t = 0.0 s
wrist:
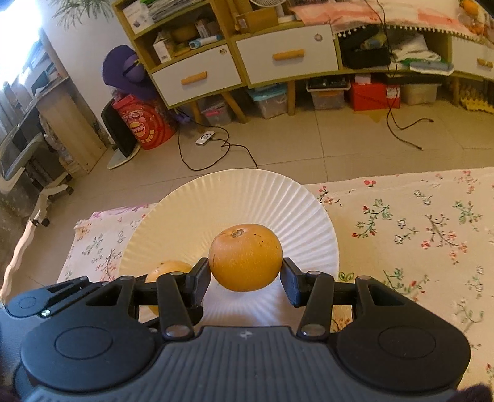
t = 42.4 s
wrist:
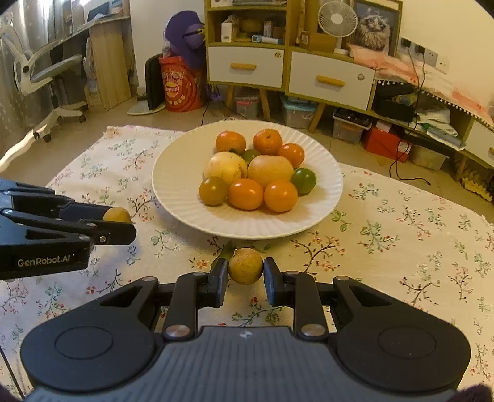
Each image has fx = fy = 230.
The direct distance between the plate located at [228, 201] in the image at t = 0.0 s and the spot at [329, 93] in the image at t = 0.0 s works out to 85.1cm.
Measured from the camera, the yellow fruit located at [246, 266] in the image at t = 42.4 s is 13.4cm away.
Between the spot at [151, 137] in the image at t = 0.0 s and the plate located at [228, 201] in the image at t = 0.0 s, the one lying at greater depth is the spot at [151, 137] in the image at t = 0.0 s.
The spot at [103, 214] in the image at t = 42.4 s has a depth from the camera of 17.2cm.
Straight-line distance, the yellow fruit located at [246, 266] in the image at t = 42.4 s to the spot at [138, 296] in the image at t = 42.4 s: 7.2cm.
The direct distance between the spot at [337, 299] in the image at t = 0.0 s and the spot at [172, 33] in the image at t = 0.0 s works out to 113.2cm.
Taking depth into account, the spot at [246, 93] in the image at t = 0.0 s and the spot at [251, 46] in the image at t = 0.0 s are 29.5cm apart.
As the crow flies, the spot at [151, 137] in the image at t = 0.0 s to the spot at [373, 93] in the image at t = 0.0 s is 113.0cm.
